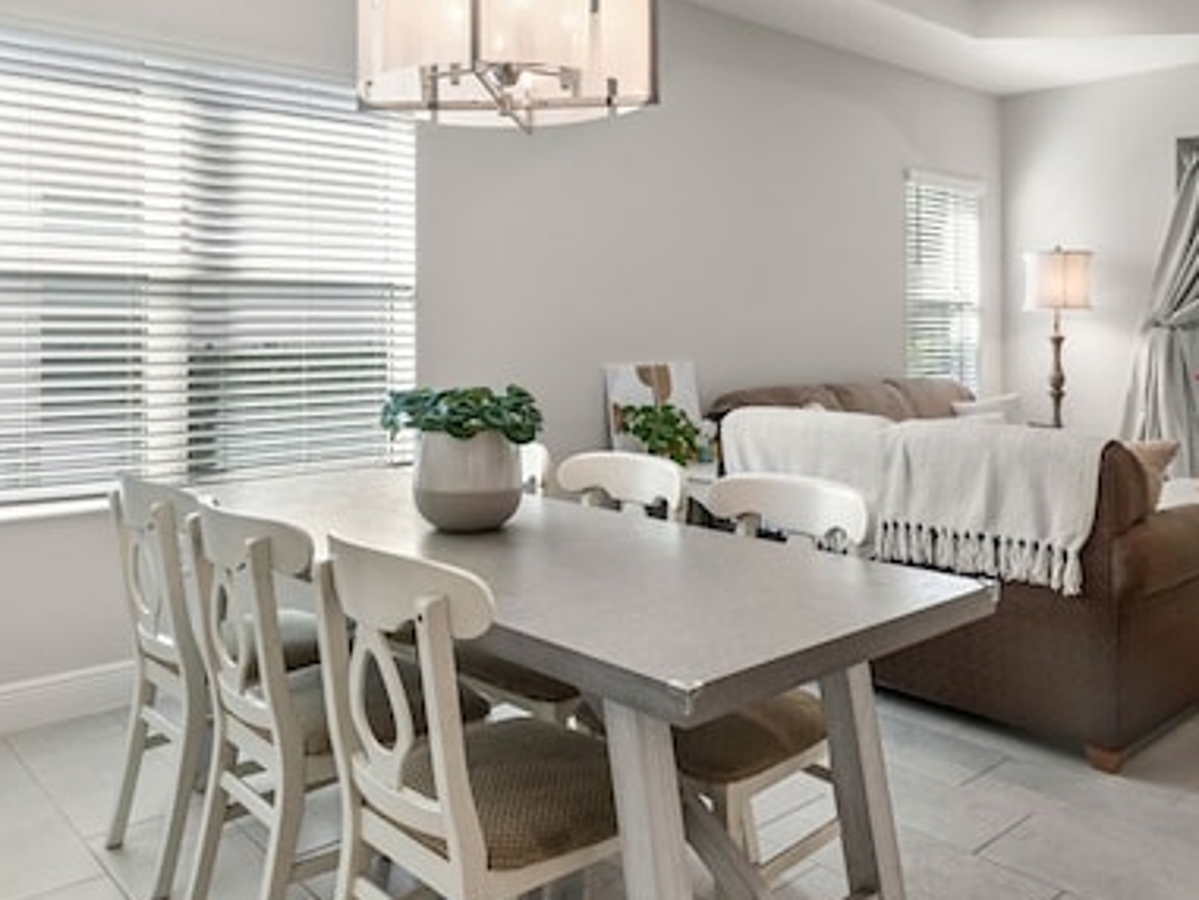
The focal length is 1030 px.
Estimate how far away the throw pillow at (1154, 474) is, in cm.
337.9
